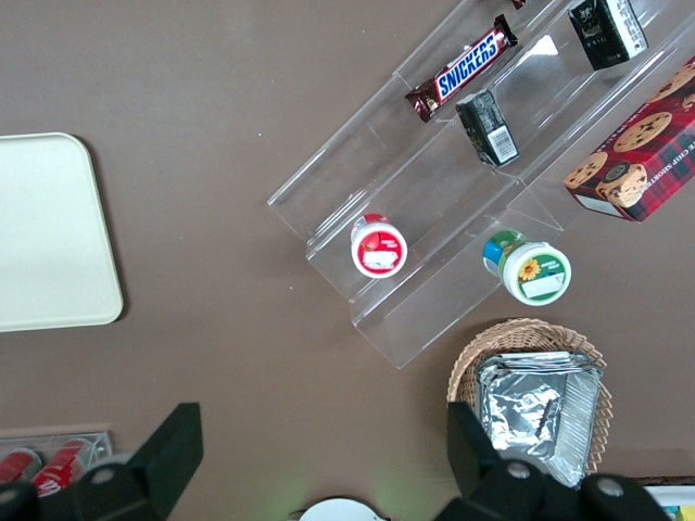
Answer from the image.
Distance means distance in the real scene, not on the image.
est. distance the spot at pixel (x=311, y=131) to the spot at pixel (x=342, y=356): 31.5 cm.
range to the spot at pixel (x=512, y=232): 42.2 cm.
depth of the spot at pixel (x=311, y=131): 53.6 cm.
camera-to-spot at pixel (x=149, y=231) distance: 56.5 cm.
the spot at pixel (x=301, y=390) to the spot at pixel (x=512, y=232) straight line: 38.4 cm.
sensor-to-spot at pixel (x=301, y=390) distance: 63.4 cm.
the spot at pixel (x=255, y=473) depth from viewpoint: 67.2 cm.
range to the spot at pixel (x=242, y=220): 56.4 cm.
